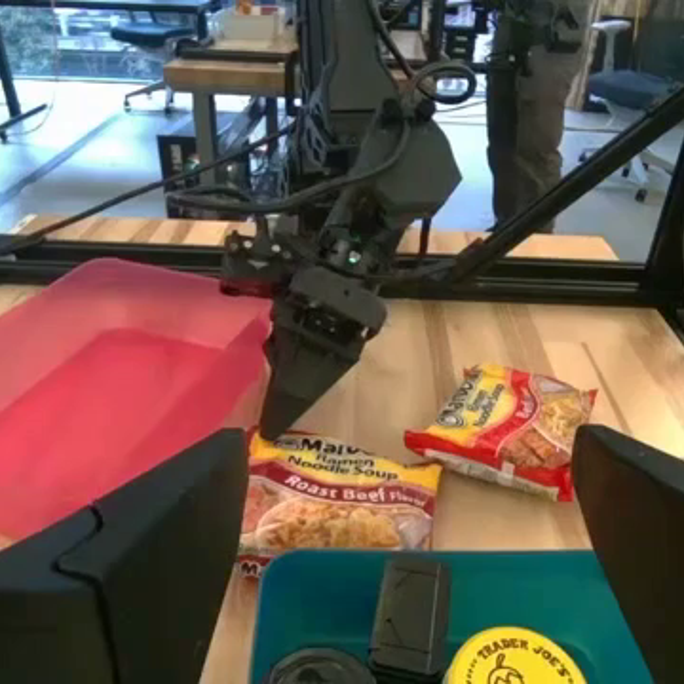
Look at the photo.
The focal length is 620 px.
**Question:** How long is a straight line from the fingertips to the roast beef packet near (322, 498), in mm? Roughly is fine.
**Answer:** 258 millimetres.

